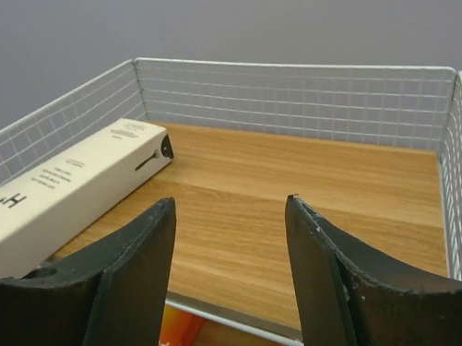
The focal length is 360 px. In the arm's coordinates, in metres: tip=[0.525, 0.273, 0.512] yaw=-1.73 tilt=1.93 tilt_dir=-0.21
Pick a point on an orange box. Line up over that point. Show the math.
Orange box: pixel (181, 326)
Spot straight below the gripper: (247, 322)
Gap right in the picture ≈ -0.073 m
Gap up in the picture ≈ 0.101 m
Picture right, in the arm's axes = (cos(yaw), sin(yaw)) = (cos(-1.73), sin(-1.73)) = (-0.159, -0.987)
Picture up, in the arm's axes = (-sin(yaw), cos(yaw)) = (0.987, -0.159)
Move = gap right × picture right + gap up × picture up = -0.073 × (-0.159, -0.987) + 0.101 × (0.987, -0.159) = (0.111, 0.056) m
Goal = tip + move = (0.525, 0.273) + (0.111, 0.056) = (0.636, 0.329) m
Distance to move = √(0.111² + 0.056²) = 0.124 m
Lined up before moving (within 0.02 m)? 0.124 ≥ 0.02, so no
